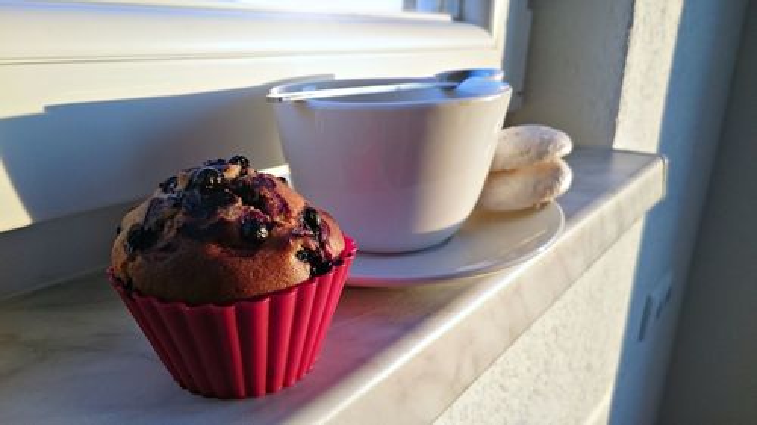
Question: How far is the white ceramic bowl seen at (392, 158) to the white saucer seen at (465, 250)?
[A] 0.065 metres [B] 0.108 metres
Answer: [A]

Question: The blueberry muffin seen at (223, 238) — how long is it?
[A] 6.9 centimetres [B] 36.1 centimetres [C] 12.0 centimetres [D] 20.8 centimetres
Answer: [A]

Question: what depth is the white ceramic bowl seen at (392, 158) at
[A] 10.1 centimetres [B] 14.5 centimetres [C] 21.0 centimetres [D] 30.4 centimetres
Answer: [D]

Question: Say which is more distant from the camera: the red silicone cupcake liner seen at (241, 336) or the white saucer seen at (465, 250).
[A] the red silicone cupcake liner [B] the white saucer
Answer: [B]

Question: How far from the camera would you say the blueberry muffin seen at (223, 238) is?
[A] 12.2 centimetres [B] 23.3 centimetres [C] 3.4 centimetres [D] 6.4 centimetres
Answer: [B]

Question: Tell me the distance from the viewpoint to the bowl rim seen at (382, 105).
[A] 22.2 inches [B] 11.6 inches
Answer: [B]

